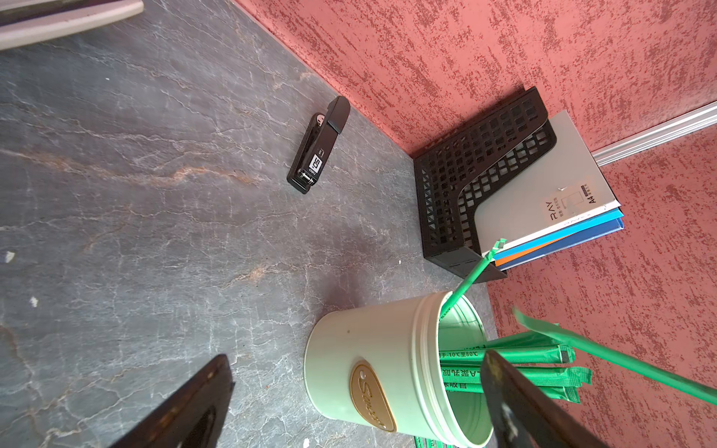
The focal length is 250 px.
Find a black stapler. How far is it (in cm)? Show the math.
Position in the image: (327, 125)
Edge pixels: (295, 188), (340, 96)
Span in the image = √((340 − 295)² + (188 − 96)²) = 102 px
Real span ≈ 14.7 cm
Distance from the camera = focal length × real span ÷ span in the image = 250 × 14.7 ÷ 102 = 36.0 cm
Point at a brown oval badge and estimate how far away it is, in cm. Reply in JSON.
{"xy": [364, 386], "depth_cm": 21.0}
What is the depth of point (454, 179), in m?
0.549
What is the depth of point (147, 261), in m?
0.199
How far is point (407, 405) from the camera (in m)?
0.184
